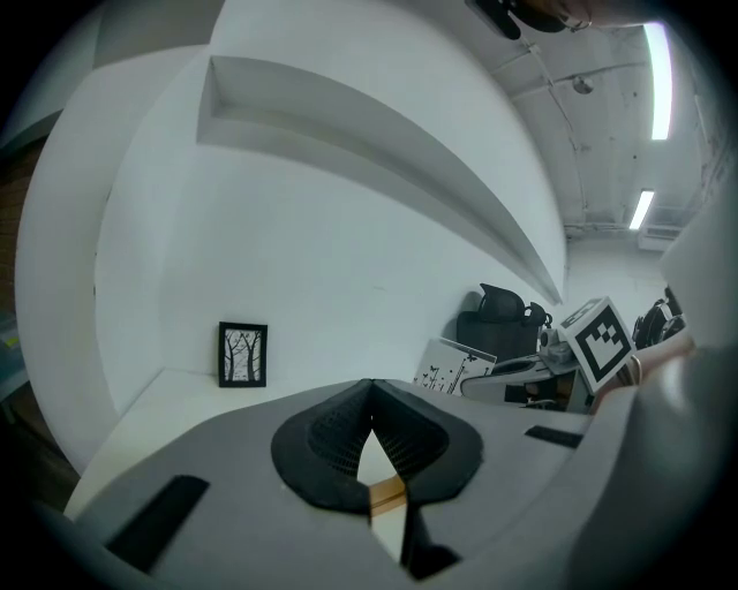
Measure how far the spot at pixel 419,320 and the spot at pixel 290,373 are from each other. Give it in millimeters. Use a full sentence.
Going straight from the spot at pixel 419,320 to the spot at pixel 290,373 covers 460 mm.
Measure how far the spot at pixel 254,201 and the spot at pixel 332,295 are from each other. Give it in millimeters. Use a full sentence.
Going straight from the spot at pixel 254,201 to the spot at pixel 332,295 covers 308 mm.
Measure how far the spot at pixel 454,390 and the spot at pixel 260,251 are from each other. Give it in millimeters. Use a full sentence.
Going straight from the spot at pixel 454,390 to the spot at pixel 260,251 covers 460 mm.
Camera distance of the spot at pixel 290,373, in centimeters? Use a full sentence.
The distance between the lens and the spot at pixel 290,373 is 41.8 cm.
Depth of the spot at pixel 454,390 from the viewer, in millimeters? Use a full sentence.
The spot at pixel 454,390 lies at roughly 195 mm from the camera.
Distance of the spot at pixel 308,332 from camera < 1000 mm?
yes
